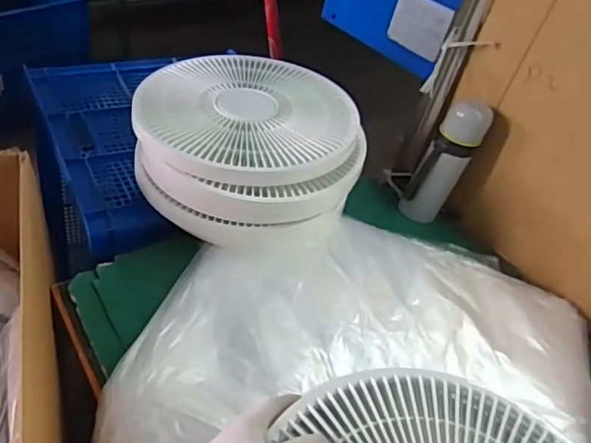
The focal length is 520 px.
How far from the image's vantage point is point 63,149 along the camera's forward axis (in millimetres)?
908

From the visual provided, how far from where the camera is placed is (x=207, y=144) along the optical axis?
74.3 centimetres

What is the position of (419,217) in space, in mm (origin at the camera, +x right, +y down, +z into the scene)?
(210, -5, 977)

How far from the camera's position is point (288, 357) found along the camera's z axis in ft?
2.20

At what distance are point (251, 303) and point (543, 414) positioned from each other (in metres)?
0.38

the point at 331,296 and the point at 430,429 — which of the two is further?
the point at 331,296

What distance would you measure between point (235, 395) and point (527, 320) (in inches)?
17.90

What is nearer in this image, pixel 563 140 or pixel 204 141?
pixel 204 141

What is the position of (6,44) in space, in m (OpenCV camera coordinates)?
(-1.206, -0.745, 2.033)

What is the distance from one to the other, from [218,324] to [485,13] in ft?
2.04

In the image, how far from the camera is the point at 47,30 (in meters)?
2.13

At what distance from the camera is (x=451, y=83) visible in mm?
949

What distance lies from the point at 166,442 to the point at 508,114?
2.337 feet

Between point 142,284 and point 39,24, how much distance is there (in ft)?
6.15

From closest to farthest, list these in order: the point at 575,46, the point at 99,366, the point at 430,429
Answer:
the point at 430,429
the point at 99,366
the point at 575,46

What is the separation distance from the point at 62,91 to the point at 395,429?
0.93m

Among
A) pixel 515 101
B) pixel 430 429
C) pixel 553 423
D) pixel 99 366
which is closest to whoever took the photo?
pixel 430 429

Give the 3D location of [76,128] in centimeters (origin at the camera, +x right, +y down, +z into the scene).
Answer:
(-42.3, -18.0, 95.9)

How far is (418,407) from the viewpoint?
0.51 metres

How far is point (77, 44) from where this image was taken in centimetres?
225.5

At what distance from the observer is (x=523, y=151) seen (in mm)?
902

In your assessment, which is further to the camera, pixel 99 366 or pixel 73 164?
pixel 73 164

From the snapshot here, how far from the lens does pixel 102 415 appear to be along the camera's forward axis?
0.56 m
